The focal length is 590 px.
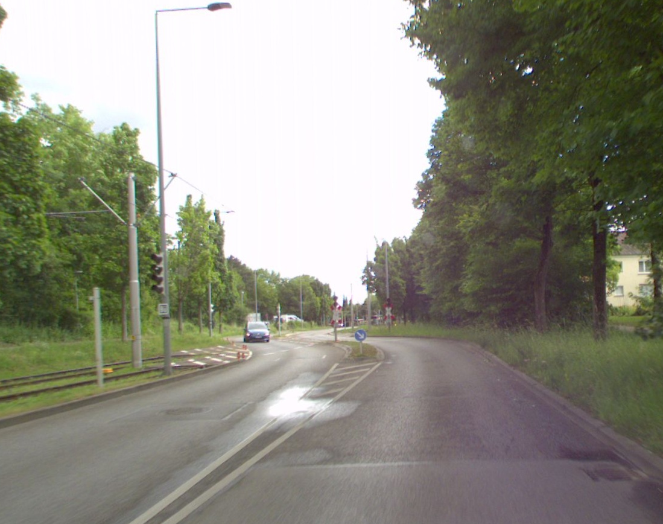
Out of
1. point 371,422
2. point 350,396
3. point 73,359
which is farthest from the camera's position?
point 73,359

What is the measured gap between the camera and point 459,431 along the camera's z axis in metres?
7.02

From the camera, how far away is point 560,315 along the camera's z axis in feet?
76.1

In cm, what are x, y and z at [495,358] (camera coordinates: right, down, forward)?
(476, 273, 1607)

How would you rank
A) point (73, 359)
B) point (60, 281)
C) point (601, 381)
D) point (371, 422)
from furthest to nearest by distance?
point (60, 281) → point (73, 359) → point (601, 381) → point (371, 422)

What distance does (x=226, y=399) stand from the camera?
37.1ft

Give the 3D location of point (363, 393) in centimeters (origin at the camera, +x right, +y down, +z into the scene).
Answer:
(67, 247, 1098)

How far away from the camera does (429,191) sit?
37.8 m

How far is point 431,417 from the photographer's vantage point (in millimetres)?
8124

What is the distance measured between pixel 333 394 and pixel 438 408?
2.86 m

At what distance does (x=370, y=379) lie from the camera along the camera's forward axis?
13.4 meters

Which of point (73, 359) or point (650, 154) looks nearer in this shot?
point (650, 154)

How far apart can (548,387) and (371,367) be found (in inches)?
295

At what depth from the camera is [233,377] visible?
622 inches

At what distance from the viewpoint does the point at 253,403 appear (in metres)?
10.7

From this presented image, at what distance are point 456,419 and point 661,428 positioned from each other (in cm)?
288

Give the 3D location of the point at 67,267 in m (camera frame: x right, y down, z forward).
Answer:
(-15.05, 0.53, 38.14)

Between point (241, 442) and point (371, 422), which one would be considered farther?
point (371, 422)

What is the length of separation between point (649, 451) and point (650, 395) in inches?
80.8

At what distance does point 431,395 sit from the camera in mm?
10219

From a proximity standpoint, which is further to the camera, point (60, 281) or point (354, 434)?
point (60, 281)

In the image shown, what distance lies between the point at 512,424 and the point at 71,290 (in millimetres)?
33352

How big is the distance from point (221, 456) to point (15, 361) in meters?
20.5
